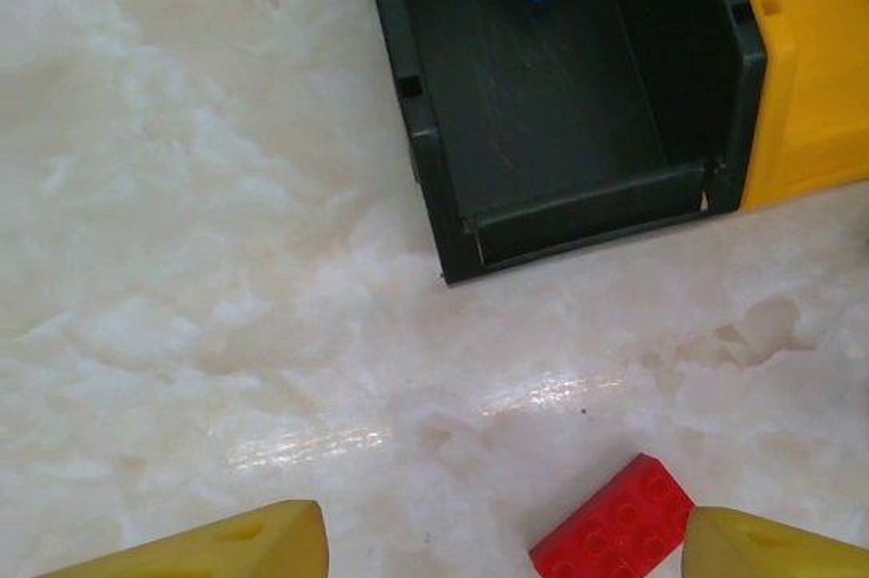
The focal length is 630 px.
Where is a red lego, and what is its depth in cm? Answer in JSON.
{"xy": [633, 521], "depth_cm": 24.0}
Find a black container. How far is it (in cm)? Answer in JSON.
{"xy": [577, 118], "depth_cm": 27.7}
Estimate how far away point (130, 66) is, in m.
0.267
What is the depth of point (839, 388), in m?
0.274
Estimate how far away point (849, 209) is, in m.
0.285
